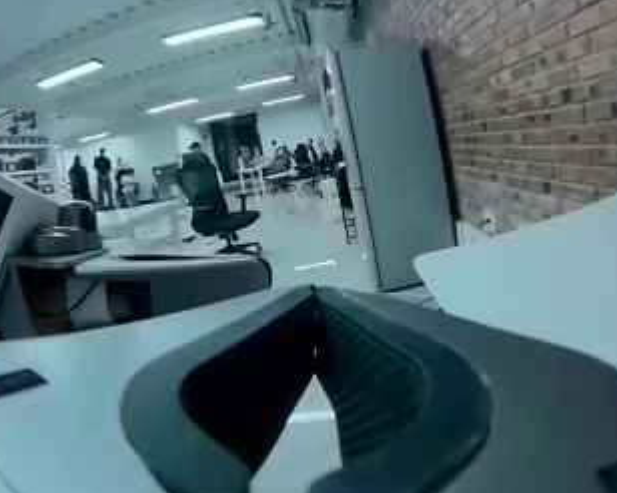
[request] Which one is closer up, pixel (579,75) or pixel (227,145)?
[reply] pixel (579,75)
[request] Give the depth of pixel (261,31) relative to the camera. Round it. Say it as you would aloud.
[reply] three hundred fifteen centimetres
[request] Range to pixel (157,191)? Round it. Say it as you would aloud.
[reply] four hundred thirty-one centimetres
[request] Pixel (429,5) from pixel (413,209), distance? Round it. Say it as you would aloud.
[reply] one hundred seventeen centimetres
